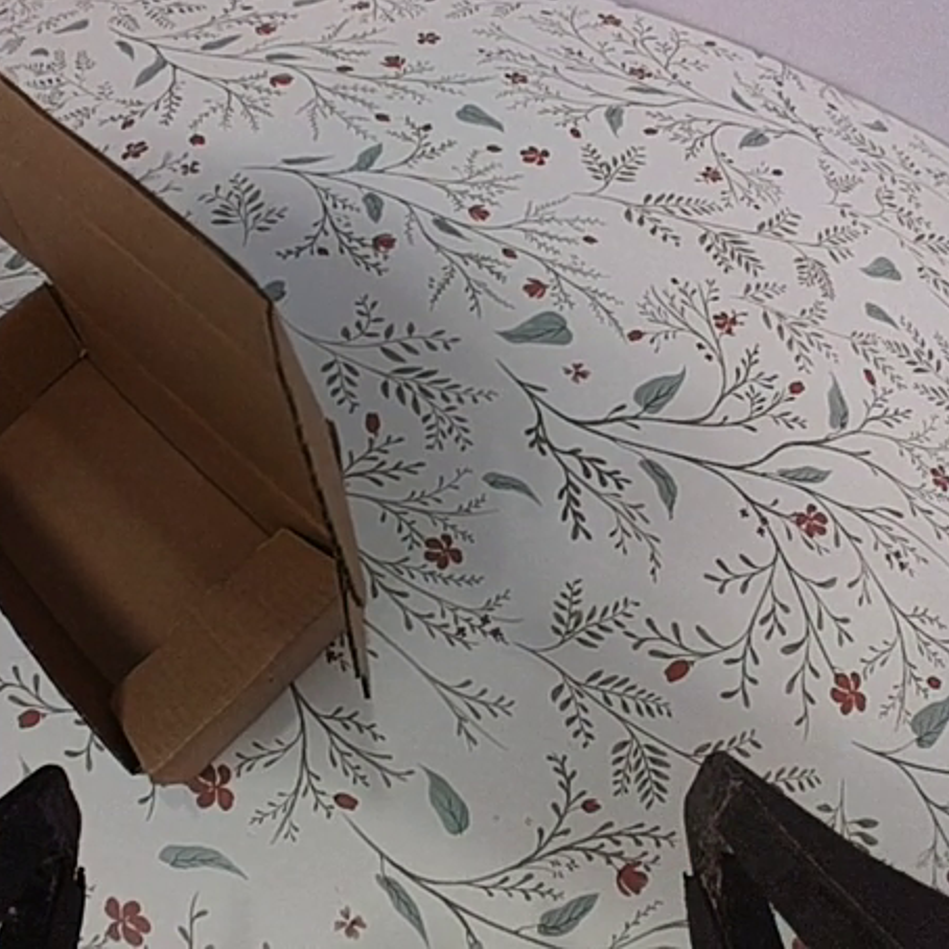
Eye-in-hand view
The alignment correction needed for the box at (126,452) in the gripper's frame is 10.5 cm to the left and 3.9 cm down.
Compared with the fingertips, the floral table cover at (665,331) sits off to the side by 13.8 cm to the right.
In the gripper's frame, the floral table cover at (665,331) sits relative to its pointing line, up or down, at 0.3 cm up.
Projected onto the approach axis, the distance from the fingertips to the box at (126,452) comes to 20.1 cm.
